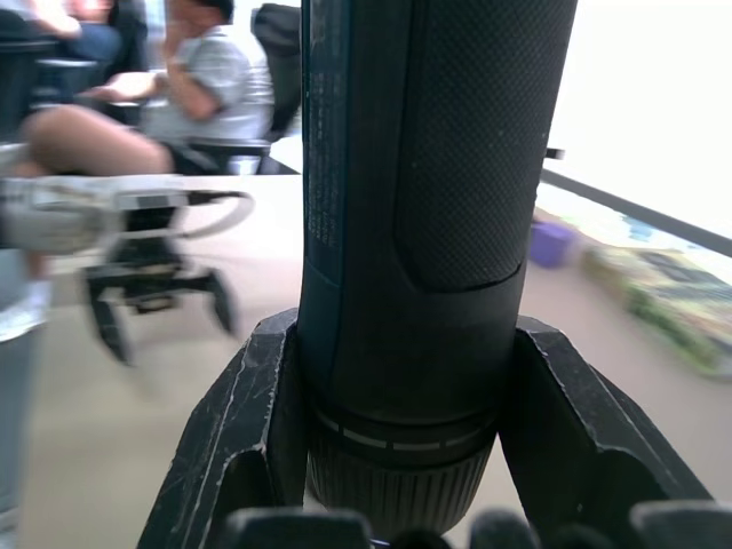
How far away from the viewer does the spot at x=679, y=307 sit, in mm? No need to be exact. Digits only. 469
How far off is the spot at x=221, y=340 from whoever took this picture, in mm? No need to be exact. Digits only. 387
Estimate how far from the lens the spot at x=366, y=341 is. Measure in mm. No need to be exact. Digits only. 66
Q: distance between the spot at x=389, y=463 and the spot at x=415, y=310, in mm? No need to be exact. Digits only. 29
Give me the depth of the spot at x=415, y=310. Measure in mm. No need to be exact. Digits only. 63
